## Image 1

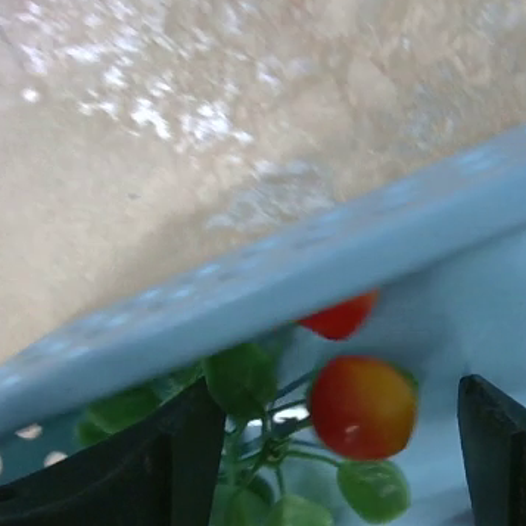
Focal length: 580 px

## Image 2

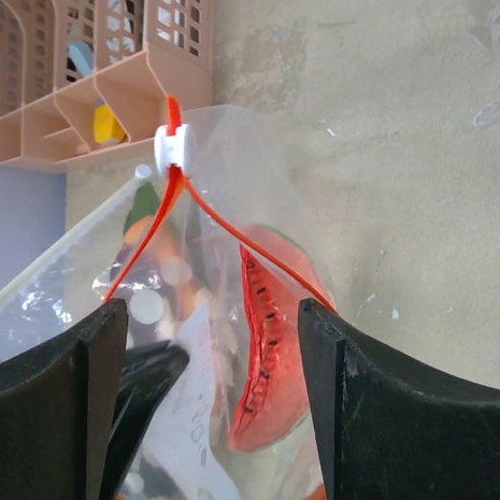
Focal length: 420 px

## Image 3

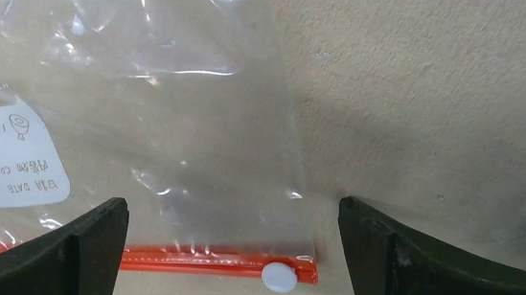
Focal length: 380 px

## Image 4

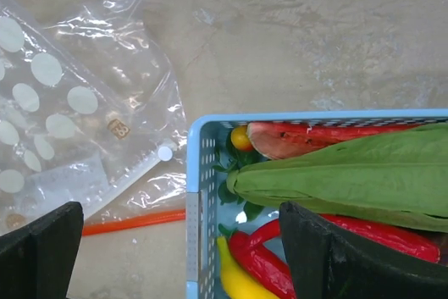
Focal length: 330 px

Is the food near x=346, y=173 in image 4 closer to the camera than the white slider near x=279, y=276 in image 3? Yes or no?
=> no
